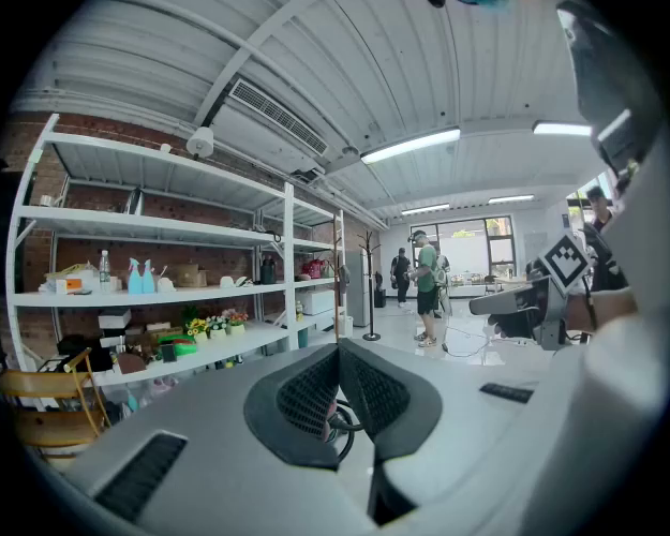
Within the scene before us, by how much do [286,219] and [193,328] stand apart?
46.75 inches

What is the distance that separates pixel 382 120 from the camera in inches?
59.80

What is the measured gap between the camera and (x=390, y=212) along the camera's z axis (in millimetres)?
4952

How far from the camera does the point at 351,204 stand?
3378mm

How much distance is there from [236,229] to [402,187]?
137.39 inches

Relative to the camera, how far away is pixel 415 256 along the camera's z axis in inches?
213.70

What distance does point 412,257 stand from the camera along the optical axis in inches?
211.04

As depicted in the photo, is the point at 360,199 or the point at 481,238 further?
the point at 481,238

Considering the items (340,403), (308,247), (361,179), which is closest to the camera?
(340,403)

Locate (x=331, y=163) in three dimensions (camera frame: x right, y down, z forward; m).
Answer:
(-0.054, -1.684, 2.343)

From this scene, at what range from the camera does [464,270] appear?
4632 millimetres

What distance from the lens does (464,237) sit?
4.647 m

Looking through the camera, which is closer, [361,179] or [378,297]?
[361,179]

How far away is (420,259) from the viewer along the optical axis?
2027mm

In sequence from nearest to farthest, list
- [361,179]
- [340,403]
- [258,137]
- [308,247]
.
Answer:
1. [340,403]
2. [258,137]
3. [308,247]
4. [361,179]

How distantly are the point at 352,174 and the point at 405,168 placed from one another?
0.998m

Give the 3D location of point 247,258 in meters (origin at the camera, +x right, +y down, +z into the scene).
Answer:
(-1.012, -0.104, 1.739)

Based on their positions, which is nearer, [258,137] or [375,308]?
[258,137]

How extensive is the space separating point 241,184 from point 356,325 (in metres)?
2.826

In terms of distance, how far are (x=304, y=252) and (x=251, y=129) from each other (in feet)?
5.672

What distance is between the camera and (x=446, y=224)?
495.1 cm

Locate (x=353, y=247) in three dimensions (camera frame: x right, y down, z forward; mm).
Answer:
(459, -527, 4040)

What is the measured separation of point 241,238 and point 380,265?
506.4 cm
